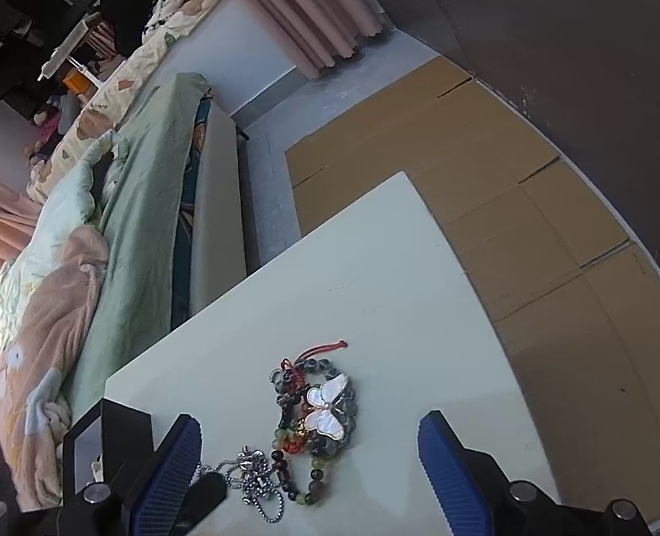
Depth of the point at <491, 180> minus depth of the point at <566, 250> in cm? Answer: 17.9
Tell me the distance between the point at <566, 250> and the point at <145, 441>. (in cm) Answer: 73.6
If I'm looking through this camera, how far away is the point at <108, 421> in cm? Answer: 29.2
Depth reading at the point at <140, 377> in cm? Answer: 38.6
Please compute the straight-line distance between the point at <243, 49> and the point at <491, 180>. (in cm) Answer: 125.0
I want to know how far the point at <145, 441> is from the camera. (in cm) Answer: 31.8
Looking at this photo, is the point at <95, 38> farther from the camera than the point at <243, 49>? Answer: yes
